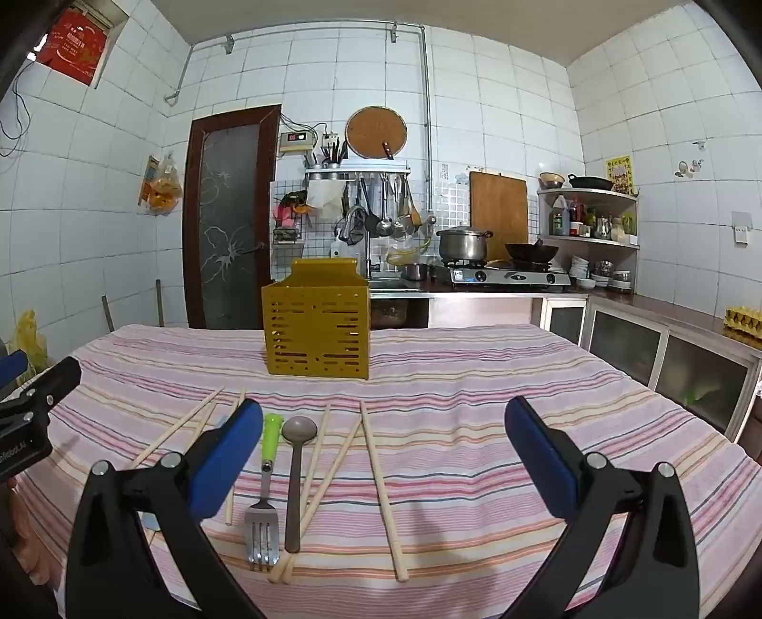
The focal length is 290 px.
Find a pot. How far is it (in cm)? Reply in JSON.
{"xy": [461, 241], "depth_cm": 132.8}
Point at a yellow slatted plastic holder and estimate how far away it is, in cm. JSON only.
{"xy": [315, 314], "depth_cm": 38.8}
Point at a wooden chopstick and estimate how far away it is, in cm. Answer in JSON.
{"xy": [326, 413], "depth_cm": 30.2}
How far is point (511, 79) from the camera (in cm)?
151.0
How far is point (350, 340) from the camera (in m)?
0.398
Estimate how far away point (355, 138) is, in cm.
151.5
